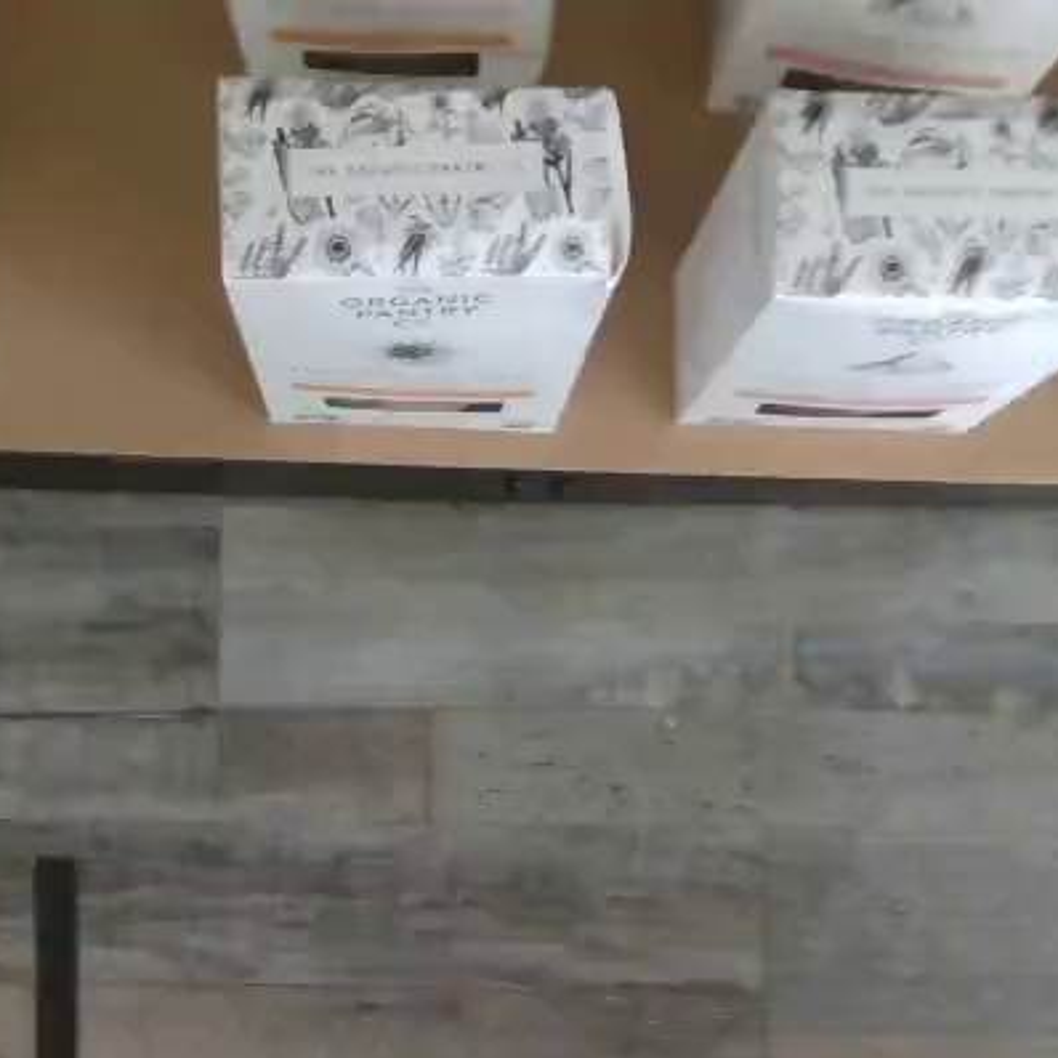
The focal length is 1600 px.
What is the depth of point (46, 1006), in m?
0.715
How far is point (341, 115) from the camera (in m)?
0.488
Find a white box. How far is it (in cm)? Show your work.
Location: (426, 245)
Opposite edges: (225, 250), (627, 261)
Size in pixels = sqrt((627 - 225)^2 + (261 - 250)^2) = 402 px
Real size: about 12.2 cm
Distance from the camera = focal length * real size / size in pixels = 1600 * 12.2 / 402 = 48.6 cm
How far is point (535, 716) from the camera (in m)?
0.730
